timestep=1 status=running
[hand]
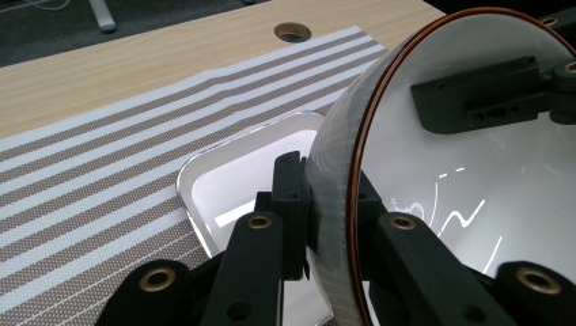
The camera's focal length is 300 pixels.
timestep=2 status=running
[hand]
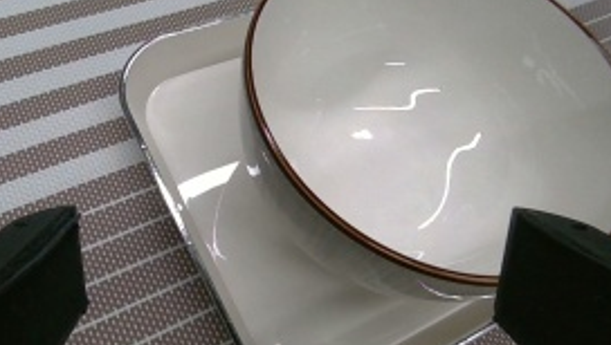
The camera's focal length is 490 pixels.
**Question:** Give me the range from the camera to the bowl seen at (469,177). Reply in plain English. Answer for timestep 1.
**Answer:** Measured from the camera, the bowl seen at (469,177) is 14.0 centimetres away.

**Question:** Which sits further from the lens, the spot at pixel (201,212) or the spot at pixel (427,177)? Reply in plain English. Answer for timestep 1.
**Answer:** Comparing the spot at pixel (201,212) and the spot at pixel (427,177), the more distant object is the spot at pixel (201,212).

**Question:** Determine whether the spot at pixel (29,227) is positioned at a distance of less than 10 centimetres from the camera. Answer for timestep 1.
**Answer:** No.

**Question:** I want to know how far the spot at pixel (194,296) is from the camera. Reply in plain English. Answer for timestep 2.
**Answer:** Looking through the camera, the spot at pixel (194,296) is about 16.3 centimetres away.

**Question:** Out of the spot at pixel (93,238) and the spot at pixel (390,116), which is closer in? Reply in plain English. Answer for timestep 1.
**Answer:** In the comparison between the spot at pixel (93,238) and the spot at pixel (390,116), the closer to the camera is the spot at pixel (390,116).

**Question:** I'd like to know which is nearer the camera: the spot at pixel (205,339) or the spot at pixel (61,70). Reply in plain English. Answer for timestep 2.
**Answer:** Comparing the spot at pixel (205,339) with the spot at pixel (61,70), the nearer to the camera is the spot at pixel (205,339).

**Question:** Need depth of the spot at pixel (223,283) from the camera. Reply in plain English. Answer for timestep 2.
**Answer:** Relative to the camera, the spot at pixel (223,283) sits at a depth of 16.6 centimetres.

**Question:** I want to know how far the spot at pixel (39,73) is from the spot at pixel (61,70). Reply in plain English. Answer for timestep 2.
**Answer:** A straight line from the spot at pixel (39,73) to the spot at pixel (61,70) would be 0.9 centimetres long.

